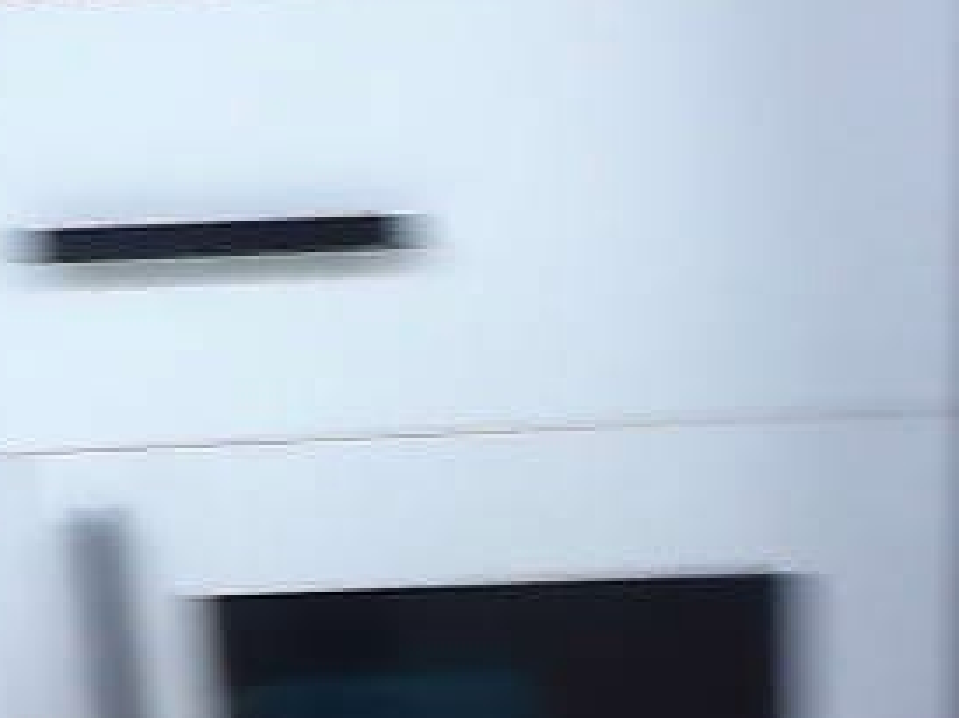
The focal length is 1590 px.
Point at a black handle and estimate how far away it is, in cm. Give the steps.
Location: (218, 239)
Edges: (19, 252), (421, 233)
Size in the image = sqrt((421 - 19)^2 + (252 - 233)^2) = 402 px
True size ≈ 15.9 cm
Depth = focal length * true size / size in the image = 1590 * 15.9 / 402 = 62.9 cm
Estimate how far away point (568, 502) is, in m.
0.667
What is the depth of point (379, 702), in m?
0.705
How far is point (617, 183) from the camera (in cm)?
62.4
